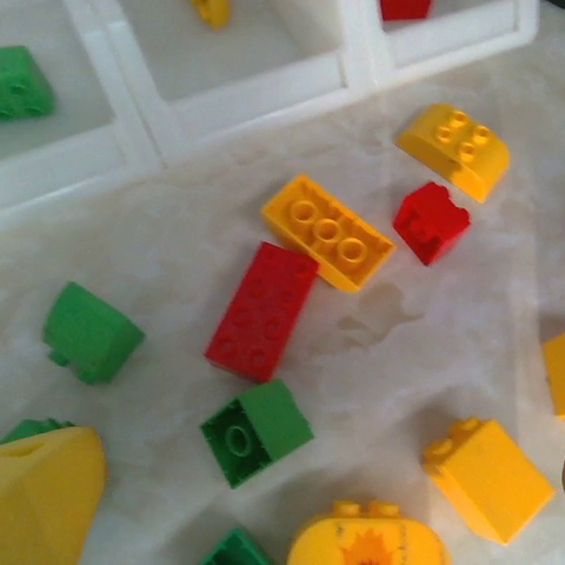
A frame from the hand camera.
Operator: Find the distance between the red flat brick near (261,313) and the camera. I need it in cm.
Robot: 22 centimetres
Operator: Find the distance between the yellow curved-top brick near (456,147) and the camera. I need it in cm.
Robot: 26 centimetres
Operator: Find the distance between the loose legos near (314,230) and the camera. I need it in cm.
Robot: 23 centimetres
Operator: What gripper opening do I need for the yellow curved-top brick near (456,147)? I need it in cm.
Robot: 4 centimetres
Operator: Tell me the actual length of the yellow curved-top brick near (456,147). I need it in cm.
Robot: 6 centimetres
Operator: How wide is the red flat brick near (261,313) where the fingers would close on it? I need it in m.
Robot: 0.03 metres
